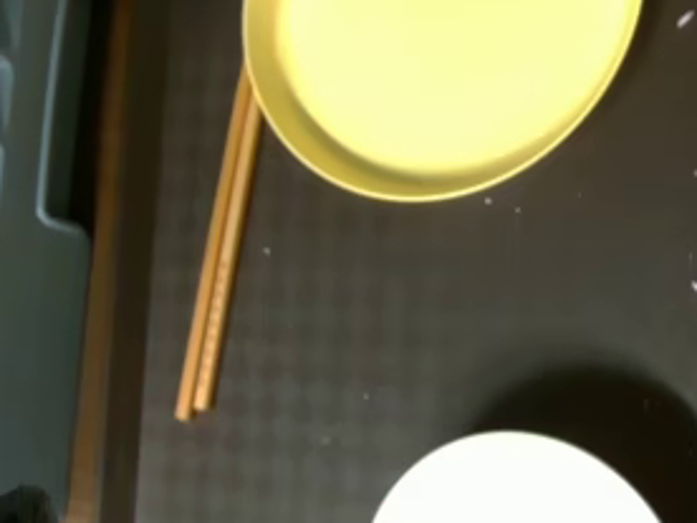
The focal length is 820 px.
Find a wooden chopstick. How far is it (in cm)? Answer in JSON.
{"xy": [200, 367], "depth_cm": 39.2}
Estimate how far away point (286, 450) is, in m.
0.377
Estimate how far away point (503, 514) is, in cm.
31.7
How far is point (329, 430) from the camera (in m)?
0.369
